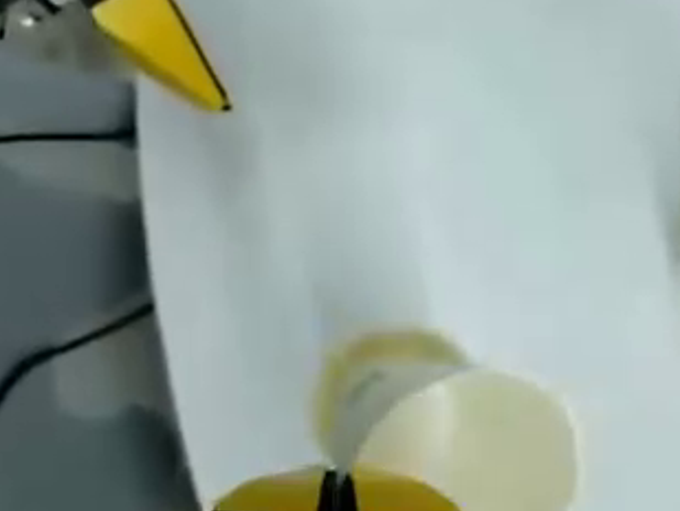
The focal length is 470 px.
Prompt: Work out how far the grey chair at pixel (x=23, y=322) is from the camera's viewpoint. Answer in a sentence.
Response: The grey chair at pixel (x=23, y=322) has a depth from the camera of 21.9 cm.

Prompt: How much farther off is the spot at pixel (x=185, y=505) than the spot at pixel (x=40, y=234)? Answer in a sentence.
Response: The spot at pixel (x=185, y=505) sits deeper in the scene than the spot at pixel (x=40, y=234), by 5.9 cm.

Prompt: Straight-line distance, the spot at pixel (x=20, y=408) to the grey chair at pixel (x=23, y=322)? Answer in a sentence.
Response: The segment joining the spot at pixel (x=20, y=408) and the grey chair at pixel (x=23, y=322) has a length of 4.9 cm.

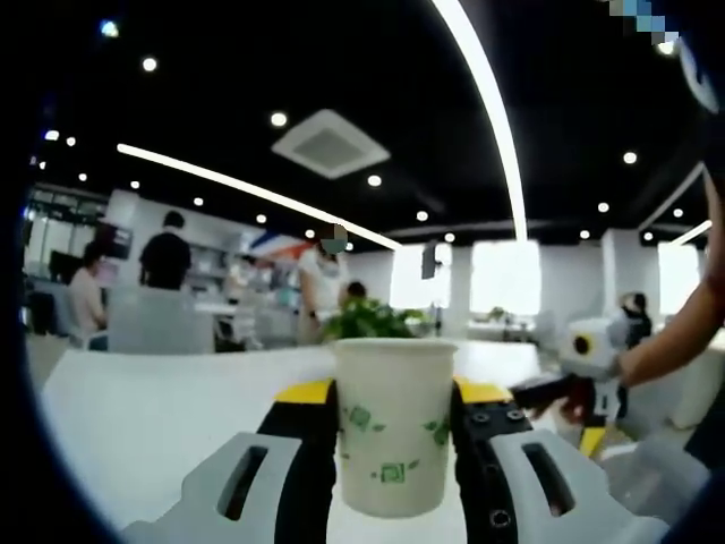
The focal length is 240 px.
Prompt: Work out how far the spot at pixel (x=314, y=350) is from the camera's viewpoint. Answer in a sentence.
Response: The spot at pixel (x=314, y=350) has a depth from the camera of 119.7 cm.

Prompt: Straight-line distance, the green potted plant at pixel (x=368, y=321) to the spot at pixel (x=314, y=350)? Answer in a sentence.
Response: The segment joining the green potted plant at pixel (x=368, y=321) and the spot at pixel (x=314, y=350) has a length of 63.7 cm.

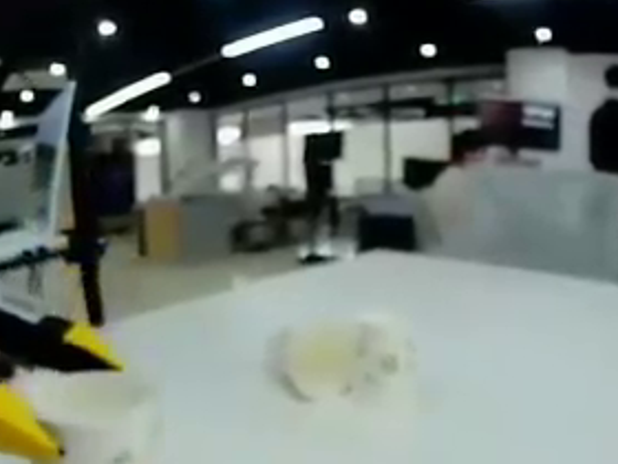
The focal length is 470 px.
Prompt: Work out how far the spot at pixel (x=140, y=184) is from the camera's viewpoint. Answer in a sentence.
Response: The spot at pixel (x=140, y=184) has a depth from the camera of 569.5 cm.

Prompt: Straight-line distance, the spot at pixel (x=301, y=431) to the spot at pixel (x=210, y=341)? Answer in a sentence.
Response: The segment joining the spot at pixel (x=301, y=431) and the spot at pixel (x=210, y=341) has a length of 27.9 cm.

